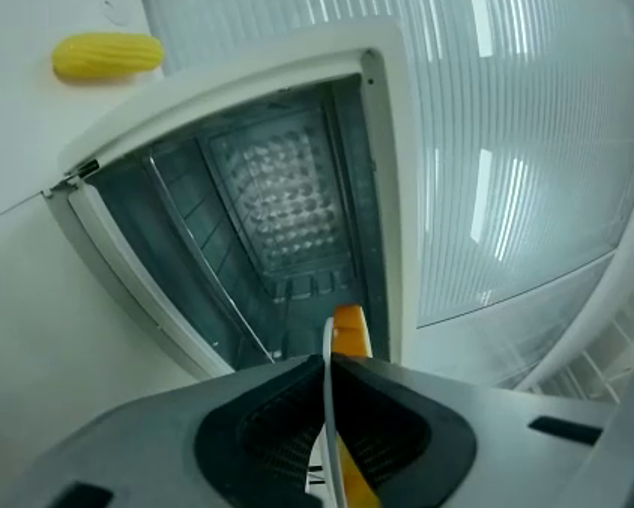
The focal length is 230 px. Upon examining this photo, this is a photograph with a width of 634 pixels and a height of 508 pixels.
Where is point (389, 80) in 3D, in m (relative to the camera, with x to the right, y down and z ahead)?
(0.037, -0.089, 0.096)

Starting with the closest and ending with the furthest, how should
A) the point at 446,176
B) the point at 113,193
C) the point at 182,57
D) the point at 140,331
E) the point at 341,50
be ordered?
the point at 341,50 < the point at 113,193 < the point at 140,331 < the point at 182,57 < the point at 446,176

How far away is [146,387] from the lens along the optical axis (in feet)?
0.58

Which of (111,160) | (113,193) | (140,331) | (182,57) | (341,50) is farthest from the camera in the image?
(182,57)

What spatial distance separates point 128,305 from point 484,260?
75.9 centimetres

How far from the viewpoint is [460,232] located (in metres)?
0.50

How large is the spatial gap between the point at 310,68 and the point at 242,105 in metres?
0.05

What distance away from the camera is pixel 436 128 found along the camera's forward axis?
14.16 inches

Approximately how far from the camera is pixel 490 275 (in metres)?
0.60

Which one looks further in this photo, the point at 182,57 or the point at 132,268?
the point at 182,57

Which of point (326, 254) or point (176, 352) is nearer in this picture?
point (176, 352)

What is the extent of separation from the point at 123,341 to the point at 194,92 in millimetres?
218

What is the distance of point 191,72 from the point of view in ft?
0.30

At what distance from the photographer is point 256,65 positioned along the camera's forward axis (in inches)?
3.79

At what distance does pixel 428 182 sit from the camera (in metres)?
0.42

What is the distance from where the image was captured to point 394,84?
0.10 metres

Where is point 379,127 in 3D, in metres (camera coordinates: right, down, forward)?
(0.035, -0.072, 0.115)

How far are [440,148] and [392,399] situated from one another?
457 mm

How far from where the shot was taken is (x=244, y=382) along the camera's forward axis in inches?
3.08

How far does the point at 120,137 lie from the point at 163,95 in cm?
4.7

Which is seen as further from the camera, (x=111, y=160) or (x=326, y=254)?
(x=326, y=254)

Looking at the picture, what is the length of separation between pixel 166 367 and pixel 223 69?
0.916 feet

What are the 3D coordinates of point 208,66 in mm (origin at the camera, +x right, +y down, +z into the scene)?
(-58, -99, 92)
